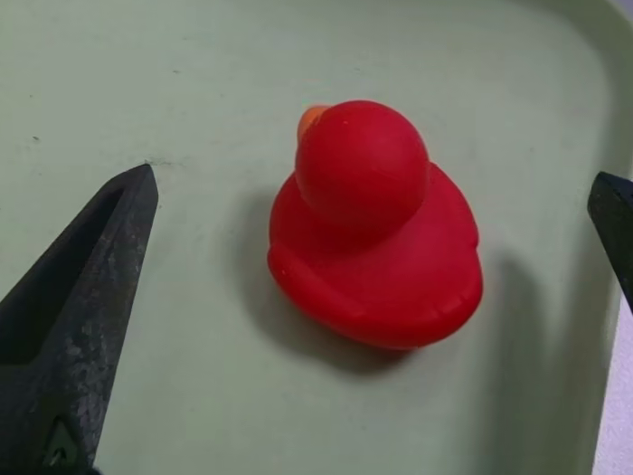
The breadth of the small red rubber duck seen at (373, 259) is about 1.7 inches.
